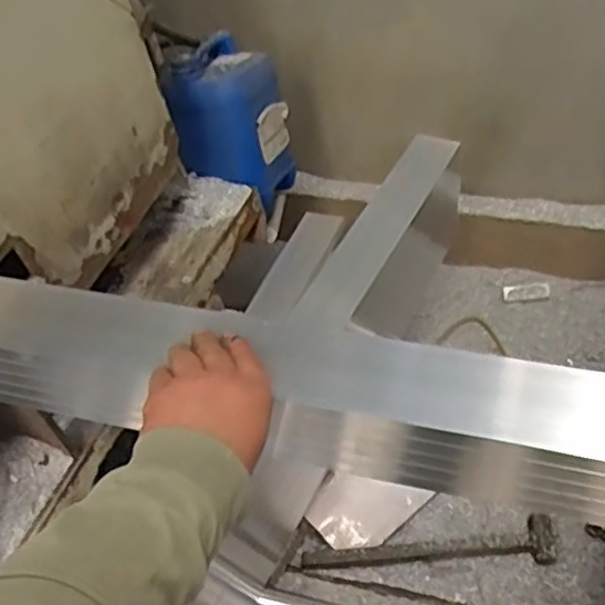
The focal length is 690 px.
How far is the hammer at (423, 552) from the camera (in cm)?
102.0
